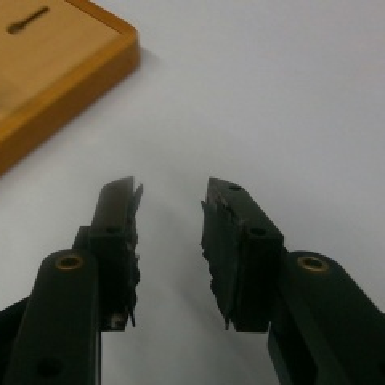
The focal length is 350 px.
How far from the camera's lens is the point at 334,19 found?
0.23 meters

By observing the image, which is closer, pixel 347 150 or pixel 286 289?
pixel 286 289

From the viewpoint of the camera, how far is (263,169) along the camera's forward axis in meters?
0.17

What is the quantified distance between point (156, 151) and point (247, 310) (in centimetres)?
10.7

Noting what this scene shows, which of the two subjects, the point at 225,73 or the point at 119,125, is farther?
the point at 225,73

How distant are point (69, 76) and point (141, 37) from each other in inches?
2.67

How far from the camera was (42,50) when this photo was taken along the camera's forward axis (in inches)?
6.74

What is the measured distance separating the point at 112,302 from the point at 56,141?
11.8 centimetres

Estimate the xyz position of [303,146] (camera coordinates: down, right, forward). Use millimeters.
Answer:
(-22, 52, 178)

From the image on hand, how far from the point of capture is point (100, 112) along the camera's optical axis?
181 millimetres

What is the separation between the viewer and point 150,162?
0.17 metres

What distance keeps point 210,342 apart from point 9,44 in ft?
0.57

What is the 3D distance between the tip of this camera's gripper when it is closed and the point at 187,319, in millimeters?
48

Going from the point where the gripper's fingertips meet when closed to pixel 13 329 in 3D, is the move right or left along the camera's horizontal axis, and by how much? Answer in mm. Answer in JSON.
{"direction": "left", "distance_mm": 24}

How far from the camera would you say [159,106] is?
0.18m

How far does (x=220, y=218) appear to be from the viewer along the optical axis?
0.09 metres

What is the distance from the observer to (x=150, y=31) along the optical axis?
215mm

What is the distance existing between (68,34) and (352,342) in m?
0.19

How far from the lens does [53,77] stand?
6.38 inches

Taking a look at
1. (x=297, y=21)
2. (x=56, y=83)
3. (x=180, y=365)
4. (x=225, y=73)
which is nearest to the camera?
(x=180, y=365)

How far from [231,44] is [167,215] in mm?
119

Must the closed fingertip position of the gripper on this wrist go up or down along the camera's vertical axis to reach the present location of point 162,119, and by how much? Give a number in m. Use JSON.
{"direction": "up", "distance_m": 0.044}

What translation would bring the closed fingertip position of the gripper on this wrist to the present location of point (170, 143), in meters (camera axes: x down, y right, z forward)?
(-0.031, -0.002, 0.062)

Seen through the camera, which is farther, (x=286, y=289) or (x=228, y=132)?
(x=228, y=132)

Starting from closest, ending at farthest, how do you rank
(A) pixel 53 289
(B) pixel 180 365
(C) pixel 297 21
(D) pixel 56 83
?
(A) pixel 53 289
(B) pixel 180 365
(D) pixel 56 83
(C) pixel 297 21

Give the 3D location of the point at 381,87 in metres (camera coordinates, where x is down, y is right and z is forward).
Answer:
(-0.055, 0.097, 0.200)

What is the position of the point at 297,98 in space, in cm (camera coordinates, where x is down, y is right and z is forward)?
(-4.9, 5.4, 19.3)
